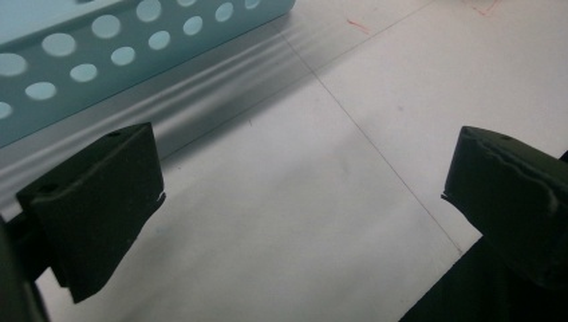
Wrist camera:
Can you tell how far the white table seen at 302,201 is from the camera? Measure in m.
0.126 metres, roughly.
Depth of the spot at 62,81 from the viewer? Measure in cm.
It's about 10.1 centimetres away.
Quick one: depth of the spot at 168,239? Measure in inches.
The depth is 4.5 inches.
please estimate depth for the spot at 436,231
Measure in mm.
I'd say 129 millimetres.
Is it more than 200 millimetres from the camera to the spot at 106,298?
nope
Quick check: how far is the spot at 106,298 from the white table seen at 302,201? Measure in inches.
My estimate is 3.2 inches.
